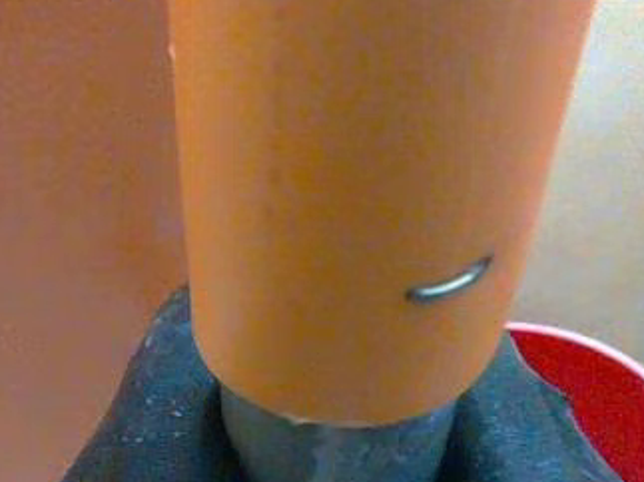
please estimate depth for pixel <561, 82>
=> 5.8 centimeters.
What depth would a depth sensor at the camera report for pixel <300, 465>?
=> 6.5 centimeters.
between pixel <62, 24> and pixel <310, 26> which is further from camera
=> Pixel <62, 24>.
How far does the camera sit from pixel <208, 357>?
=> 6.4 centimeters.
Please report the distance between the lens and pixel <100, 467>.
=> 6.3 centimeters.
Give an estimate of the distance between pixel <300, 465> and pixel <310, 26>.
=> 3.4 centimeters.
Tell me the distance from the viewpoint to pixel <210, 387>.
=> 7.1 centimeters.
